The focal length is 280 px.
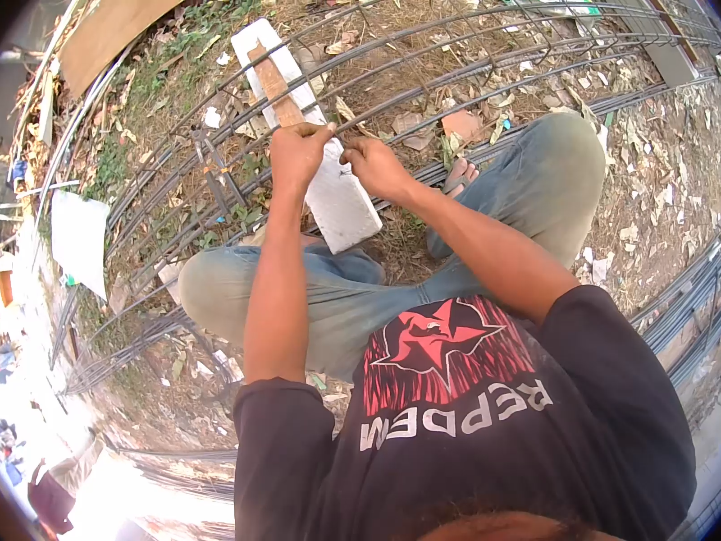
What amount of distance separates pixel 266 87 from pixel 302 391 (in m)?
0.491

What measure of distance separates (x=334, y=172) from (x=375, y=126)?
26.3 cm

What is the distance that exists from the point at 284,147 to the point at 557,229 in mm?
371

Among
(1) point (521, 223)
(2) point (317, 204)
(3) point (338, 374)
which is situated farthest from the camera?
(2) point (317, 204)

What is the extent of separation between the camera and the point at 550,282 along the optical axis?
248mm

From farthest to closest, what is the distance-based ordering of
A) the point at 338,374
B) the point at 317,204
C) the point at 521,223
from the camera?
1. the point at 317,204
2. the point at 338,374
3. the point at 521,223

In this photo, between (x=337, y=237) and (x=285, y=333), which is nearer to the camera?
(x=285, y=333)

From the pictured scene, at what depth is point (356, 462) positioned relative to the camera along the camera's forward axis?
7.24 inches

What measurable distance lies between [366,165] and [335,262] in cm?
24.7

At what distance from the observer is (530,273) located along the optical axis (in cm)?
26.1

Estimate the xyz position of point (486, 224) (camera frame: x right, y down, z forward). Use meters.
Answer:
(0.151, -0.055, 0.306)

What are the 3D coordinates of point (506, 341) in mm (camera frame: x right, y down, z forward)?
(150, 75, 252)

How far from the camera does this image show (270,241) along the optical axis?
32.2cm

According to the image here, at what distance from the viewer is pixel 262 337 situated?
30.7cm

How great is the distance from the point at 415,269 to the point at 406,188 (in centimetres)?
39.6

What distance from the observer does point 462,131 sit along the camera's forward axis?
61.8 cm

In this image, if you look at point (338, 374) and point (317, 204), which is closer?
point (338, 374)

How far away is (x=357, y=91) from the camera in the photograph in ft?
2.024

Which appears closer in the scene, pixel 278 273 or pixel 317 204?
pixel 278 273

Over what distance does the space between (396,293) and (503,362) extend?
220 mm

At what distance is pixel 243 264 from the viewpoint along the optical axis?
365mm

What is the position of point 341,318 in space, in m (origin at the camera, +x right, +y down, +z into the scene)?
(-0.027, 0.069, 0.395)

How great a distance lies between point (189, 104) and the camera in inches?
24.58
